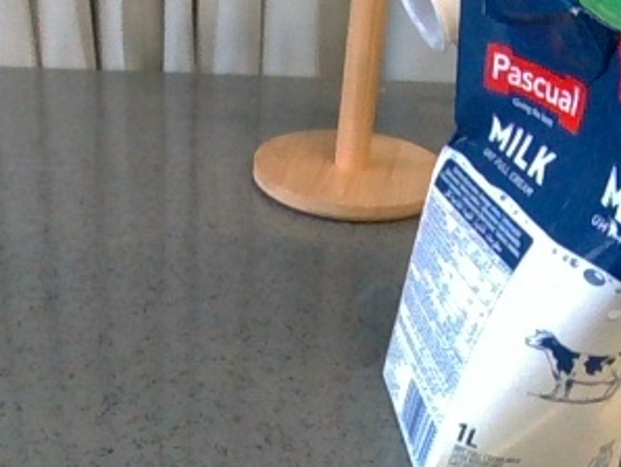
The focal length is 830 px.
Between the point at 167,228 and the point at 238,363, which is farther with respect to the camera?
the point at 167,228

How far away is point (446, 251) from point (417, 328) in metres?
0.040

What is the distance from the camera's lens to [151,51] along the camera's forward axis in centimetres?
75.6

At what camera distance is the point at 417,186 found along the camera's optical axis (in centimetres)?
53.5

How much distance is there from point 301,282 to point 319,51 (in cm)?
37.4

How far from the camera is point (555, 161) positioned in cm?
26.3

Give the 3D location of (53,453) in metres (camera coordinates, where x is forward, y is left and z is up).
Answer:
(0.306, 0.098, -0.084)

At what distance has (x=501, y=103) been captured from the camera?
0.286 metres

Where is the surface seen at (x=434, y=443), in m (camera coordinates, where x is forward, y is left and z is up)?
(0.308, -0.045, -0.077)

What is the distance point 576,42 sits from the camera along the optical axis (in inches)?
9.63

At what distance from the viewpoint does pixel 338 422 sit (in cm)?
34.1

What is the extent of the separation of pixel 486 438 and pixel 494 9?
143 mm

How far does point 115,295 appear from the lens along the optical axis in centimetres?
41.3

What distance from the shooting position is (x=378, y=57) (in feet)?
1.702

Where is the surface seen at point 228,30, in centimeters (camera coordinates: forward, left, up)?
(74.2, 7.4, 18.0)

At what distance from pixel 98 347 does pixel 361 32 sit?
0.251 meters

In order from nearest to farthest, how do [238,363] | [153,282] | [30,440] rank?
1. [30,440]
2. [238,363]
3. [153,282]

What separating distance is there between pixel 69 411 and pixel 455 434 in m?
0.152

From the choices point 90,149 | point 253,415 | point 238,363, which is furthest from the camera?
point 90,149

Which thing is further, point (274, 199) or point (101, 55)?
point (101, 55)

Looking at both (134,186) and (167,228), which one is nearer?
(167,228)

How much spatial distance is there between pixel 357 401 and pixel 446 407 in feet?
0.202

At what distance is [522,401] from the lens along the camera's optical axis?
0.922 feet
